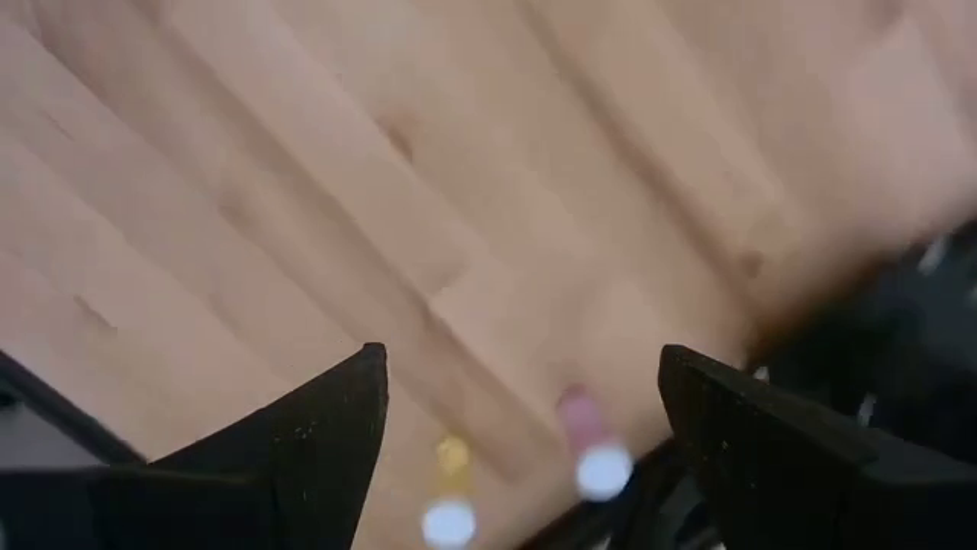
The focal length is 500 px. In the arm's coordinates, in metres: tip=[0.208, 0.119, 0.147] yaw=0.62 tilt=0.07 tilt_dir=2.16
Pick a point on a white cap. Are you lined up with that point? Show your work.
White cap: pixel (605, 465)
Spot straight below the gripper: (505, 224)
Error right in the picture ≈ 0.047 m
Error up in the picture ≈ -0.105 m
Picture right, in the arm's axes = (cos(yaw), sin(yaw)) = (cos(0.62), sin(0.62)) = (0.814, 0.581)
Picture up, in the arm's axes = (-sin(yaw), cos(yaw)) = (-0.581, 0.814)
Move = error right × picture right + error up × picture up = 0.047 × (0.814, 0.581) + (-0.105) × (-0.581, 0.814) = (0.099, -0.058) m
Goal = tip + move = (0.208, 0.119) + (0.099, -0.058) = (0.307, 0.061) m
Length of the move = √(0.099² + (-0.058)²) = 0.115 m
Lined up (within 0.02 m)? 0.115 ≥ 0.02, so no
